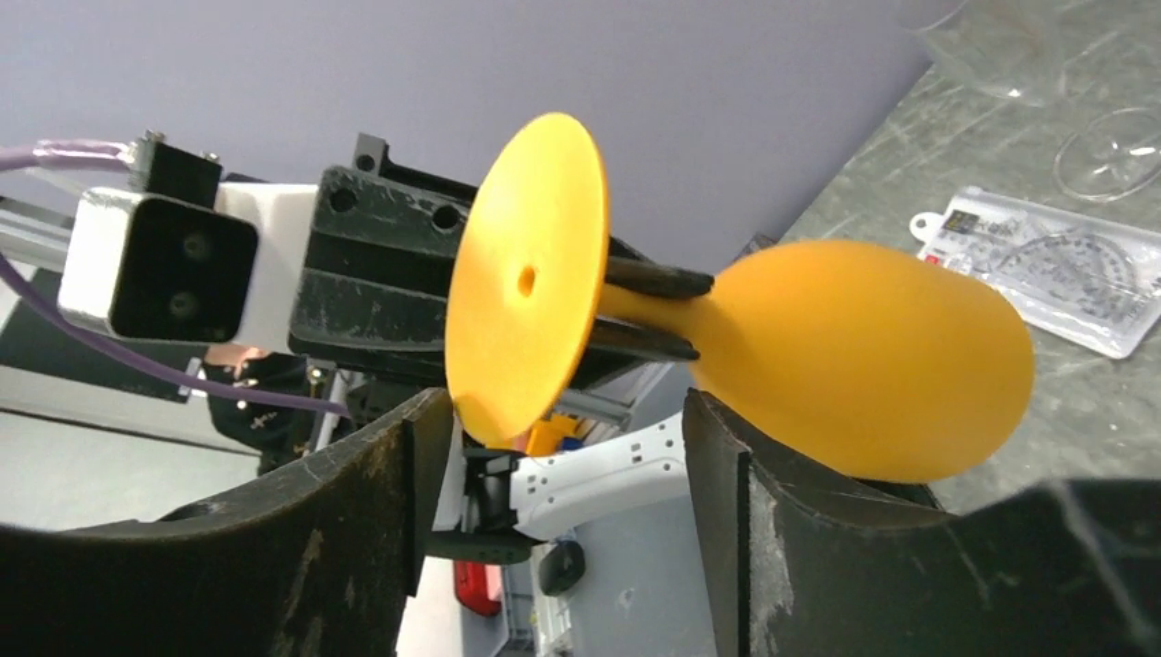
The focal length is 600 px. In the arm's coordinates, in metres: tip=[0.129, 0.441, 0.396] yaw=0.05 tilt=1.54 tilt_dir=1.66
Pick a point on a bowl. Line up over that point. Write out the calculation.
Bowl: at (863, 356)
Where the gripper would land: (568, 400)
Error right in the image ≈ 0.042 m
Error up in the image ≈ 0.016 m
Image right, in the arm's axes = (cos(yaw), sin(yaw)) = (cos(0.05), sin(0.05)) = (0.999, 0.050)
Image up, in the arm's axes = (-sin(yaw), cos(yaw)) = (-0.050, 0.999)
Move = error right * image right + error up * image up = 0.042 * (0.999, 0.050) + 0.016 * (-0.050, 0.999) = (0.041, 0.018) m
New position = tip + move = (0.129, 0.441) + (0.041, 0.018) = (0.170, 0.459) m
Distance to move = sqrt(0.041^2 + 0.018^2) = 0.045 m
Lined up already (within 0.02 m)? 0.045 >= 0.02, so no
